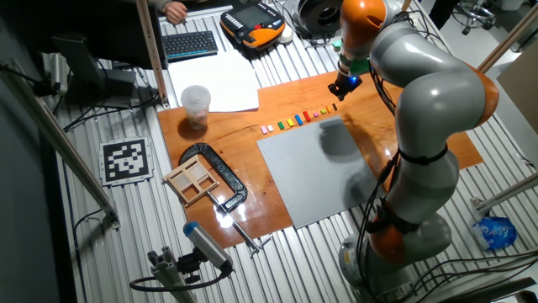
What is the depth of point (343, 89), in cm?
132.7
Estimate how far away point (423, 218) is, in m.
0.906
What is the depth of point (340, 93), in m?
1.359
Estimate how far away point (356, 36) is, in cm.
107.0
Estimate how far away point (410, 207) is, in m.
0.904
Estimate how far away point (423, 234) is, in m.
0.953
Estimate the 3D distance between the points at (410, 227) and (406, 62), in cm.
39.0
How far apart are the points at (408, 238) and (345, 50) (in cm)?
57.6
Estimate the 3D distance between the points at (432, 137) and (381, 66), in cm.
23.6
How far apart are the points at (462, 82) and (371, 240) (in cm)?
44.4
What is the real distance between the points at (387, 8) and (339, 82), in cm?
31.0
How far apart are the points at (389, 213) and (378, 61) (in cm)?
37.5
